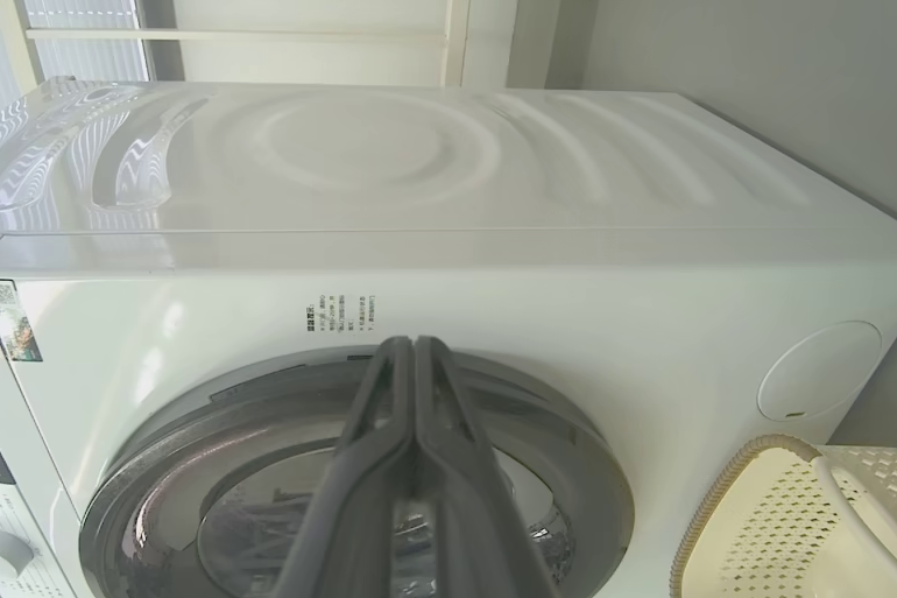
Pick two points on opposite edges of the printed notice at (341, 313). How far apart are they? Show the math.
Physical size ≈ 5.0 cm
Opposite edges: (305, 313), (378, 313)
Apparent size = 378 - 305 = 73 px
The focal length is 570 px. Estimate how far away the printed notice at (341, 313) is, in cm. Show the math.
Distance = focal length × physical size / apparent size = 570 × 5.0 / 73 = 39.0 cm
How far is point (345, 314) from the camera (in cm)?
40.1
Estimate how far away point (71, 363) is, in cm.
40.1
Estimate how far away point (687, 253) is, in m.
0.418
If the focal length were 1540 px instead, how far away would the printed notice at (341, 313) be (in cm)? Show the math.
Distance = focal length × physical size / apparent size = 1540 × 5.0 / 73 = 105.5 cm
